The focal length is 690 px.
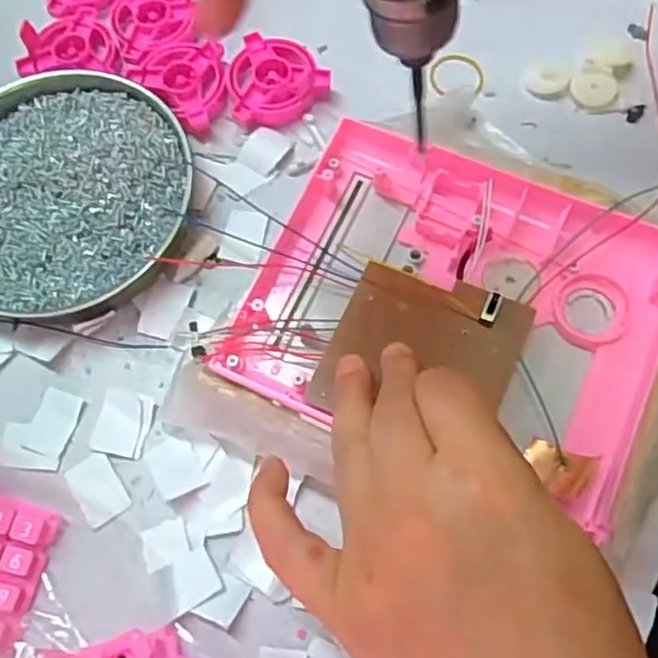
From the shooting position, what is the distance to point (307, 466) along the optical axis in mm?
291

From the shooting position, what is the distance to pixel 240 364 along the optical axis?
0.289 m

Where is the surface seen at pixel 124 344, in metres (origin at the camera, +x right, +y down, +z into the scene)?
(-0.098, 0.007, 0.329)

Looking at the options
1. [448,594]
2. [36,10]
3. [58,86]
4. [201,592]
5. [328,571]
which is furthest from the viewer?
[36,10]

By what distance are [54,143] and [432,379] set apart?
23.9 centimetres

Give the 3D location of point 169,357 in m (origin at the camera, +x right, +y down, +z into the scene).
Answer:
(-0.076, 0.014, 0.327)

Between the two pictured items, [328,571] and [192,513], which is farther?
[192,513]

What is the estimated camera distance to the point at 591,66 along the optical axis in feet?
1.196

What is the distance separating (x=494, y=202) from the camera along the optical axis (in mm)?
309

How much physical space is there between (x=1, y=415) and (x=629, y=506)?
27.0cm

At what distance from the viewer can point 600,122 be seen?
36.5 centimetres

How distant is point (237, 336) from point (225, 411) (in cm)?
3.2

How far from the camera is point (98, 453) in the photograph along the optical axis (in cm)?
31.1

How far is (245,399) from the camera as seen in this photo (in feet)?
0.936

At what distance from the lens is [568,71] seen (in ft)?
1.201

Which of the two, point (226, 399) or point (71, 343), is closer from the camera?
point (226, 399)

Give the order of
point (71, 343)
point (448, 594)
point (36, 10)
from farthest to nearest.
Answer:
point (36, 10) > point (71, 343) > point (448, 594)

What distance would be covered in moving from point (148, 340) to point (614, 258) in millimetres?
215

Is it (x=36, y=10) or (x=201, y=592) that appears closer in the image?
(x=201, y=592)

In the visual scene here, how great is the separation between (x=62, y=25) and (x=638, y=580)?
39.6 centimetres

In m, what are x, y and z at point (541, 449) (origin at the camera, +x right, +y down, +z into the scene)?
(0.083, 0.047, 0.276)

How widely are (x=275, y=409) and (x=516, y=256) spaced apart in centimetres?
12.4

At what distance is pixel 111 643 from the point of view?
27.3cm
